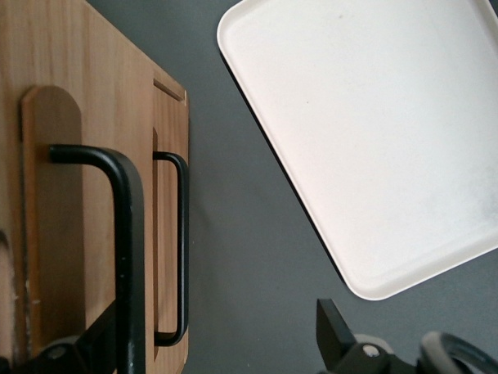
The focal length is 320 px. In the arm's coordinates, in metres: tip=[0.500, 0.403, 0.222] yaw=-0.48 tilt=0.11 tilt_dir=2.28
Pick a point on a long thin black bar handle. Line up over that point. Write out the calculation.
Long thin black bar handle: pixel (127, 245)
Going straight down, the gripper lands at: (253, 223)
Gap right in the image ≈ -0.029 m
Gap up in the image ≈ 0.038 m, after correcting for the viewing angle (in raw pixels, the point is below the landing spot)
Image right, in the arm's axes = (cos(yaw), sin(yaw)) = (cos(-0.48), sin(-0.48)) = (0.887, -0.462)
Image up, in the arm's axes = (-sin(yaw), cos(yaw)) = (0.462, 0.887)
Move = gap right × image right + gap up × image up = -0.029 × (0.887, -0.462) + 0.038 × (0.462, 0.887) = (-0.008, 0.047) m
Target = tip + move = (0.500, 0.403) + (-0.008, 0.047) = (0.492, 0.450) m
Length of the move = √((-0.008)² + 0.047²) = 0.048 m
Lined up to begin with (within 0.02 m)? 0.048 ≥ 0.02, so no
